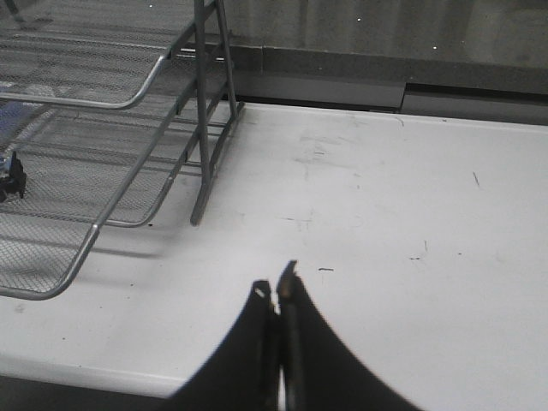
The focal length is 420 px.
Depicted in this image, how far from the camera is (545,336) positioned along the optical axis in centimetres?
37.8

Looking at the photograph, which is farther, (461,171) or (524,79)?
(524,79)

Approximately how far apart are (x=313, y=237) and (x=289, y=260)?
44 millimetres

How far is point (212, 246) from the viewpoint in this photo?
1.485ft

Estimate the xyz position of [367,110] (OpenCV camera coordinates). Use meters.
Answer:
(0.158, -0.139, 0.691)

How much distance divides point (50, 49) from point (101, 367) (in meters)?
0.329

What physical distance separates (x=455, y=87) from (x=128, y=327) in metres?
0.564

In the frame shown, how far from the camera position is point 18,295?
28.8 cm

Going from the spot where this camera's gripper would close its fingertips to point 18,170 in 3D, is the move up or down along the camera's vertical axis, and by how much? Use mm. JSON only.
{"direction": "up", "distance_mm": 53}

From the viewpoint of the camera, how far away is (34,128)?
0.577 meters

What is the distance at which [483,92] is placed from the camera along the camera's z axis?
25.52 inches

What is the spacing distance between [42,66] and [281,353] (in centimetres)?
42.7

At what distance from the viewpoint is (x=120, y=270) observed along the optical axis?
424mm

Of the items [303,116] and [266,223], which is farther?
[303,116]

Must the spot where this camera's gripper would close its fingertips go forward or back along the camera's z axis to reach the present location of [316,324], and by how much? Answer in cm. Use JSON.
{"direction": "back", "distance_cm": 2.9}

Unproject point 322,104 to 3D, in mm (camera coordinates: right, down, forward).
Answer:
(84, -150, 692)

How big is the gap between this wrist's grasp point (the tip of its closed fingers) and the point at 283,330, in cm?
2.7

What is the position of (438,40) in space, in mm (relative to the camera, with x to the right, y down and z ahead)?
(265, -245, 673)

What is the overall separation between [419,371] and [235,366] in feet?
1.074

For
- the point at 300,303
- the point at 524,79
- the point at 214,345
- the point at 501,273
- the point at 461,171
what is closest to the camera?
the point at 300,303

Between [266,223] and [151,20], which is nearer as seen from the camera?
[266,223]

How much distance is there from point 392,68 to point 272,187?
27.0 centimetres

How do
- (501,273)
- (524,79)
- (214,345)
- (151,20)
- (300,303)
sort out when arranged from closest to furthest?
1. (300,303)
2. (214,345)
3. (501,273)
4. (151,20)
5. (524,79)

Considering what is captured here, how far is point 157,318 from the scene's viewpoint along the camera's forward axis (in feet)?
1.252

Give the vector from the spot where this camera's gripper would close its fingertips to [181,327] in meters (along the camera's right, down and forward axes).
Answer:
(-0.083, 0.085, 0.259)

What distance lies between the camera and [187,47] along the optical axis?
457 mm

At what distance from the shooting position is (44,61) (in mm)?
430
